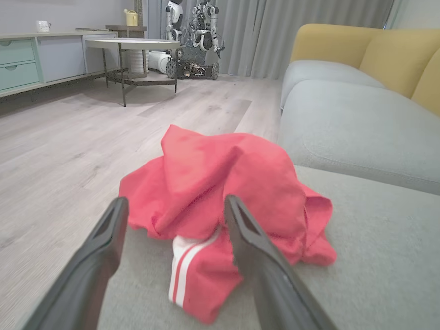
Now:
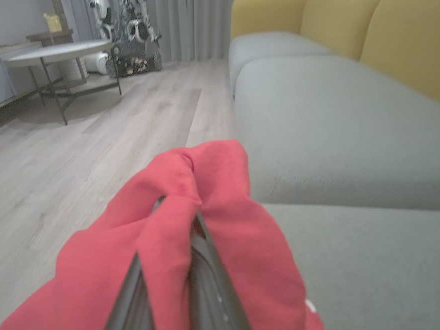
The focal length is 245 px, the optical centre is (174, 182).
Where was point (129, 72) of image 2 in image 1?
[187, 75]
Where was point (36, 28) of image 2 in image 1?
[114, 20]
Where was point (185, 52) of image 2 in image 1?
[242, 68]
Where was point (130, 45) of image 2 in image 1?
[193, 51]
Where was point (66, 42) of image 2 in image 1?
[138, 37]
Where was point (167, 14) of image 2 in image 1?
[234, 30]
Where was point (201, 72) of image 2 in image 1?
[254, 87]
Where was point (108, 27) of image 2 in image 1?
[177, 32]
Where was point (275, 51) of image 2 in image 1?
[330, 76]
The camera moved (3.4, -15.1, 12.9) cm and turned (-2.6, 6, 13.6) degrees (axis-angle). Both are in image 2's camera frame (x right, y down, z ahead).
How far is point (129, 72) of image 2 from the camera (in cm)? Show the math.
In image 1: (187, 75)
Lens distortion: small
With the camera's turn undone = (187, 75) rotated by (2.6, -6, -13.6) degrees = (134, 64)
Parallax in y = 64 - 72 = -8 px, too small to triangulate
Depth ≈ 285.2 cm
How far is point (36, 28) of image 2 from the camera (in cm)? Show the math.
In image 1: (114, 20)
Lens distortion: too large to triangulate
Depth ≈ 254.7 cm
